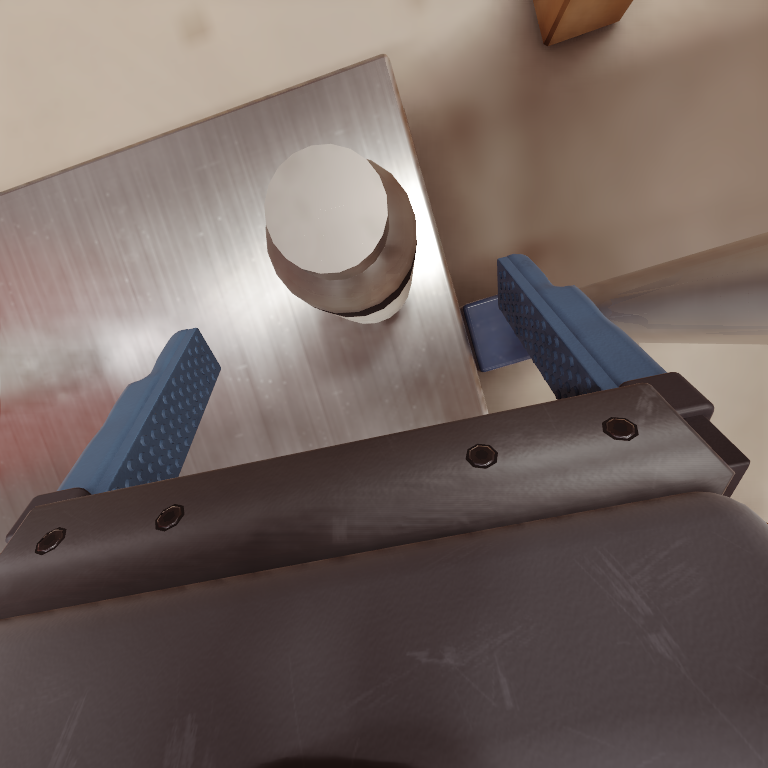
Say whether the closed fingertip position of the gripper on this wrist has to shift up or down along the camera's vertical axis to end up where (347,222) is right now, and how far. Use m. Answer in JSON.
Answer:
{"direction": "up", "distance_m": 0.033}

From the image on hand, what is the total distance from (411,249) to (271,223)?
6.0 cm

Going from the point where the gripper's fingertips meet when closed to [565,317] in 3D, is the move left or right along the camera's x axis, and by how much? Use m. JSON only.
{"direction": "right", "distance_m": 0.060}

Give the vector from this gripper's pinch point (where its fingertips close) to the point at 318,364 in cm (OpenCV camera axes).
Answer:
(-4.0, 1.0, 17.1)

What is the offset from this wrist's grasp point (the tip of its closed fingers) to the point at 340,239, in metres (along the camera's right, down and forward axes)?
(-0.003, -0.027, -0.006)

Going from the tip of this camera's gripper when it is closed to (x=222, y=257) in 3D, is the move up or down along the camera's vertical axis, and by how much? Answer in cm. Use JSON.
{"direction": "up", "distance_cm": 7.5}

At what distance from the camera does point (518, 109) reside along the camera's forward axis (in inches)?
14.43

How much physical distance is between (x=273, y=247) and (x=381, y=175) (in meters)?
0.055

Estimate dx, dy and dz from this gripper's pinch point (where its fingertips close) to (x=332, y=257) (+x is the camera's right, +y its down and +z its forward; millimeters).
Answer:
(-6, -21, -5)

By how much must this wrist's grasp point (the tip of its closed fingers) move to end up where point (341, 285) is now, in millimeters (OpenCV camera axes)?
(-6, -17, 21)

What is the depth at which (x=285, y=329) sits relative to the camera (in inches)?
12.57

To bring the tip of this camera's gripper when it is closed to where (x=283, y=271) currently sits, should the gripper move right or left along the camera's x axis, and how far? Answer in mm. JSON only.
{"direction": "left", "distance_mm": 32}

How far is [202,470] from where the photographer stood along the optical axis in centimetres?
33.6

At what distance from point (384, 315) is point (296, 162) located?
0.434ft

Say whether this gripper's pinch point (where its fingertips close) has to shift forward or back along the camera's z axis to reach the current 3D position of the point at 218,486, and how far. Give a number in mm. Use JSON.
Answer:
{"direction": "back", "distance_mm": 83}

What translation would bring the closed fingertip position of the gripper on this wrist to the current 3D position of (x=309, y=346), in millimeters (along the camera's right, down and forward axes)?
(-47, -5, 170)

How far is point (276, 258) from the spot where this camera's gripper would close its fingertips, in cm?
5.2

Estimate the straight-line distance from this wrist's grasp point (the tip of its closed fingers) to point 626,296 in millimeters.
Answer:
111

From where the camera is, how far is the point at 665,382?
0.258 ft

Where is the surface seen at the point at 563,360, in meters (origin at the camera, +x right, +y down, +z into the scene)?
(0.045, -0.006, 0.099)
